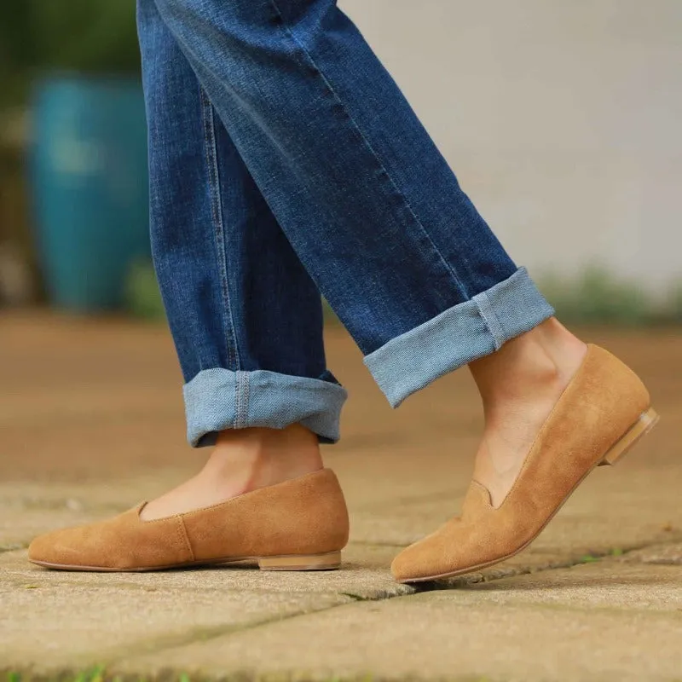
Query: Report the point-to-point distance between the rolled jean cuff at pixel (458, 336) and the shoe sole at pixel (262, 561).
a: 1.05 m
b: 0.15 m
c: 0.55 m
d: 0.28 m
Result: d
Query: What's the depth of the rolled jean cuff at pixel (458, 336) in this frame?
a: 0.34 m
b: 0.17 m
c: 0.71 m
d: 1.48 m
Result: d
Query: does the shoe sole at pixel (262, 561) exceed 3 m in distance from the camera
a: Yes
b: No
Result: b
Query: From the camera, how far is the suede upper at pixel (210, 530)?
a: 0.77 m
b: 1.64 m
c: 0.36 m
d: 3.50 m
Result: b
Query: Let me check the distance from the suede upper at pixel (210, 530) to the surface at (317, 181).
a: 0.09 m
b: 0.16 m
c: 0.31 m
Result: c
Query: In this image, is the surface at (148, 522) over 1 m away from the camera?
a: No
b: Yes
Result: b
